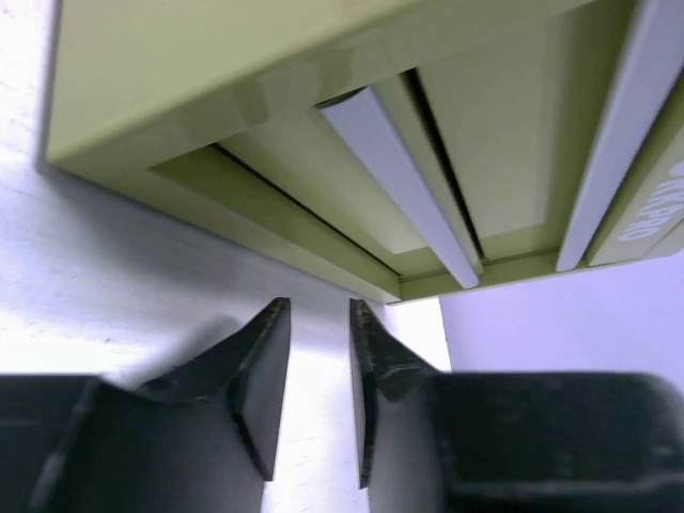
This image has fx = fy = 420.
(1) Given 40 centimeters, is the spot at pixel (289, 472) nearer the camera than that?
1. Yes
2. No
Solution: 1
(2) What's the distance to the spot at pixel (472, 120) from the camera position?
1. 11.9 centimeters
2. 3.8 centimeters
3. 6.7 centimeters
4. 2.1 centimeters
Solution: 1
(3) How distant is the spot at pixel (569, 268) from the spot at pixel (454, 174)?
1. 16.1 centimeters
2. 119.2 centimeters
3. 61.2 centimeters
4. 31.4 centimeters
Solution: 1
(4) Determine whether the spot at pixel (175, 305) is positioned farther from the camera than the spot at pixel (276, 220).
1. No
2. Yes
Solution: 1
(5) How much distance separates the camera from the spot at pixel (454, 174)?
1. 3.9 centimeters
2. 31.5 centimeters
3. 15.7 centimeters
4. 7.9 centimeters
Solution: 3
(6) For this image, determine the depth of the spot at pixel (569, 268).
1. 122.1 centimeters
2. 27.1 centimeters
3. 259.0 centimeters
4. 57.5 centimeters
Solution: 2
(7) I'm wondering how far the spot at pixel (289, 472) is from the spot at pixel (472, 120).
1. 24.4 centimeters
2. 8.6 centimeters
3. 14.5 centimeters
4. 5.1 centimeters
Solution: 3
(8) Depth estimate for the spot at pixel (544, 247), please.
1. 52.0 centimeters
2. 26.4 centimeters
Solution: 2
